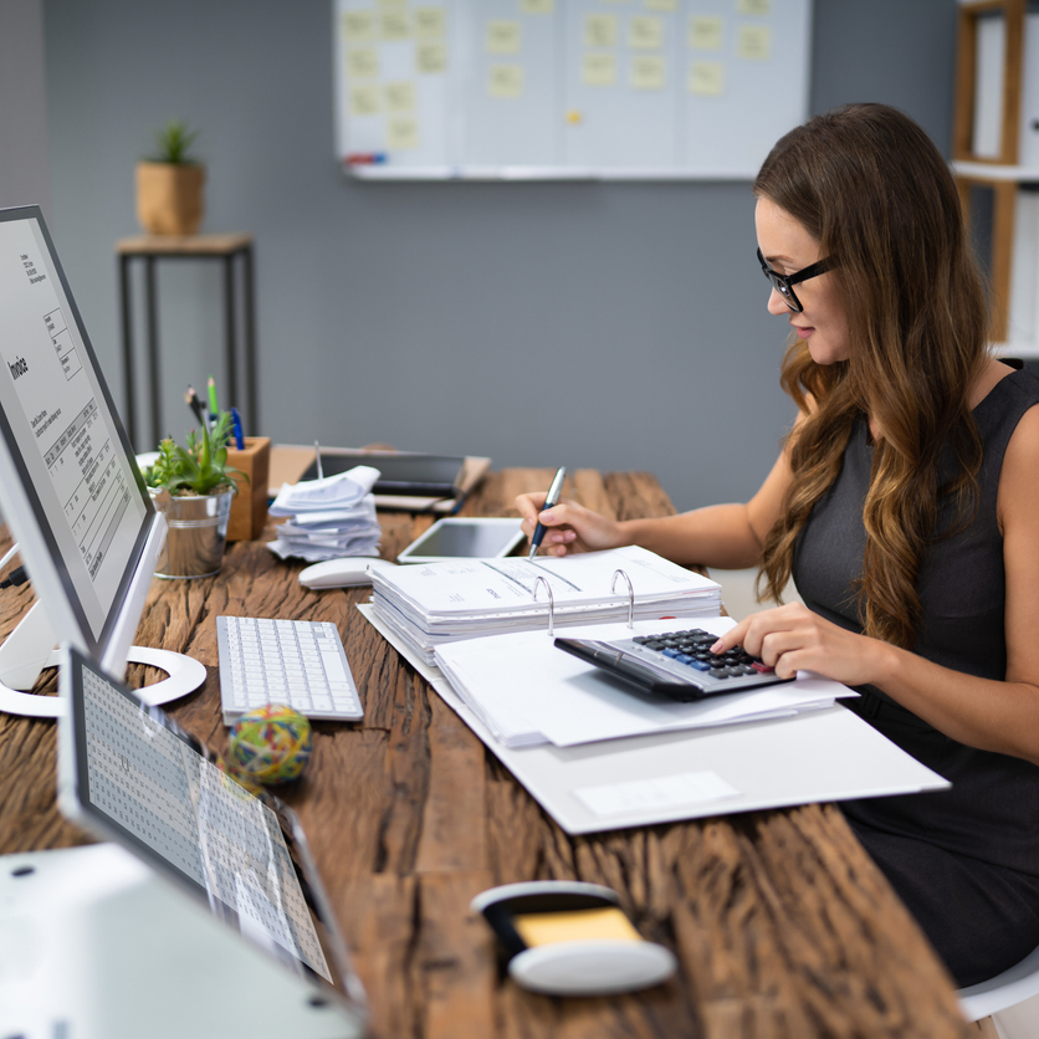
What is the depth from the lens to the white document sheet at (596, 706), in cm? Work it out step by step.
Edges: (489, 730), (845, 685)
Real size parallel to the image plane ≈ 30.1 cm
Size in the image = √((845 - 489)² + (730 - 685)²) = 359 px
Focal length ≈ 1230 px
Distance = focal length · real size / size in the image = 1230 · 30.1 / 359 = 103.1 cm
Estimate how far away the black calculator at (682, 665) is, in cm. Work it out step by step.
Edges: (554, 639), (783, 679)
Real size parallel to the image plane ≈ 20.0 cm
Size in the image = √((783 - 554)² + (679 - 639)²) = 232 px
Distance = focal length · real size / size in the image = 1230 · 20.0 / 232 = 106.0 cm
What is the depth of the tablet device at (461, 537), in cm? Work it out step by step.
Edges: (408, 546), (523, 537)
Real size parallel to the image plane ≈ 15.4 cm
Size in the image = √((523 - 408)² + (546 - 537)²) = 115 px
Distance = focal length · real size / size in the image = 1230 · 15.4 / 115 = 164.7 cm
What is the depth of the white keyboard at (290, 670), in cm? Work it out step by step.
Edges: (219, 674), (352, 674)
Real size parallel to the image plane ≈ 12.6 cm
Size in the image = 352 - 219 = 133 px
Distance = focal length · real size / size in the image = 1230 · 12.6 / 133 = 116.5 cm
